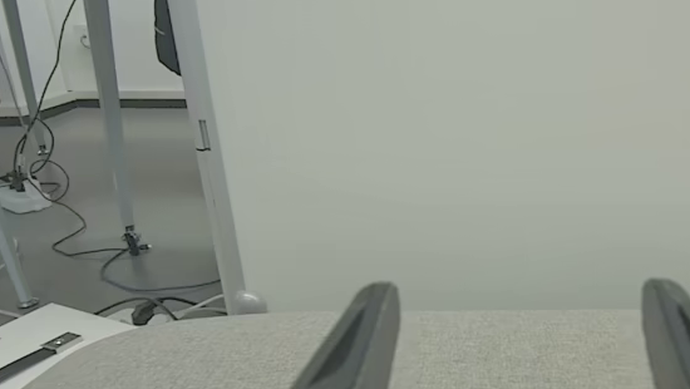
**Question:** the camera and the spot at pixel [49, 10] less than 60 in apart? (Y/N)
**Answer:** N

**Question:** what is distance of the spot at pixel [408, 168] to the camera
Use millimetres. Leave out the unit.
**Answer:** 644

